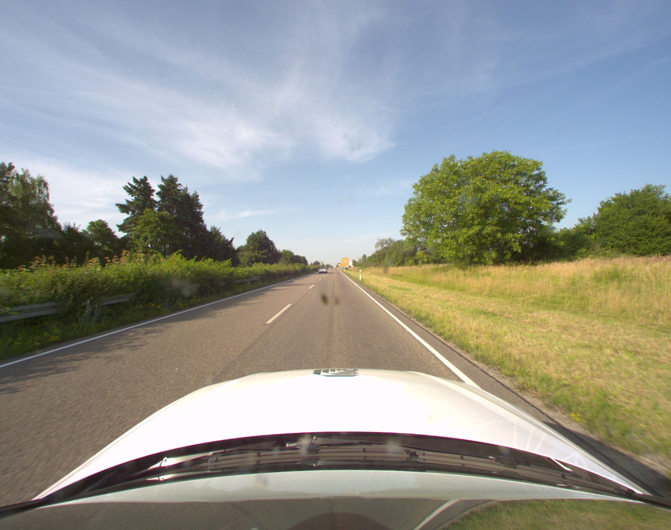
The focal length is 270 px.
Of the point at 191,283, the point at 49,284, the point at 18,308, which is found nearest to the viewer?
the point at 18,308

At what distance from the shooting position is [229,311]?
9.71 metres

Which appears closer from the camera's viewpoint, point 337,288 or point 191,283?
point 191,283

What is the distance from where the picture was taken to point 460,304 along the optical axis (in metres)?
11.0

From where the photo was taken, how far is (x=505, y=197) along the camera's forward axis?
18511mm

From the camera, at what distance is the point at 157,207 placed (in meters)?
43.8

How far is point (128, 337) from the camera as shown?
6.19 meters

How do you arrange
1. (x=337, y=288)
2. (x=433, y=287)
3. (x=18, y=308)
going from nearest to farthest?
(x=18, y=308) < (x=433, y=287) < (x=337, y=288)

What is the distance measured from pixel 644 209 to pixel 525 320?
97.0ft

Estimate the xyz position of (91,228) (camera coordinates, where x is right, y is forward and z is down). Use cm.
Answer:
(-2798, 3096, -410)

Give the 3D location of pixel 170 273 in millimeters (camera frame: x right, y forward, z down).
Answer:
(-7005, 11499, 363)

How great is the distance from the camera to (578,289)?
1054 cm

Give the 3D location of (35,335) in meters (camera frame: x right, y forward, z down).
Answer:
(-6.46, 5.80, 1.50)

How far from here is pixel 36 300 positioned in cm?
615

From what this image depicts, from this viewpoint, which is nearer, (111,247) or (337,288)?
(337,288)

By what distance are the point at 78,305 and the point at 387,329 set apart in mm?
7801

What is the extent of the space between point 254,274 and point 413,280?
13.8 metres

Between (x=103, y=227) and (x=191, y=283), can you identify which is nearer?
(x=191, y=283)

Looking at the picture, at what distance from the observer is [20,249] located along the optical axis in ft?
73.7

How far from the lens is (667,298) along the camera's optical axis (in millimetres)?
6671

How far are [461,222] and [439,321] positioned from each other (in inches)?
675

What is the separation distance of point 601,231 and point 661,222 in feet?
13.1

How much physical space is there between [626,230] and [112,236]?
5448 centimetres
